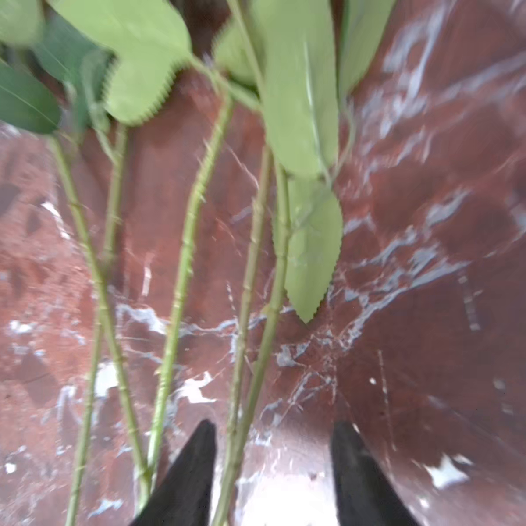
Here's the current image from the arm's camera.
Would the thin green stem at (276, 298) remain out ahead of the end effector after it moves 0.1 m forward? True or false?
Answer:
False
